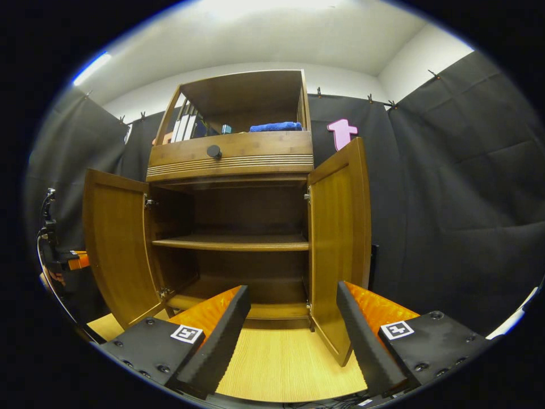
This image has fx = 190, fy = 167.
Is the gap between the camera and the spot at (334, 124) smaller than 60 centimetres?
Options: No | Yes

No

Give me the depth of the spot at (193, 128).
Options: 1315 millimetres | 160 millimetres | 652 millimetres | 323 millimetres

652 millimetres

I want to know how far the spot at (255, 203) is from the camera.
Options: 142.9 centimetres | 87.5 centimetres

87.5 centimetres

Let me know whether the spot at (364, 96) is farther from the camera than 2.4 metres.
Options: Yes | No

No

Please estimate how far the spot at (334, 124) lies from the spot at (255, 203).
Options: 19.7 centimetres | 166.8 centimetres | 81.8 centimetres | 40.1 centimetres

81.8 centimetres

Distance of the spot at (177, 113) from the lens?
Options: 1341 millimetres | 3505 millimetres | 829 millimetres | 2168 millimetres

829 millimetres

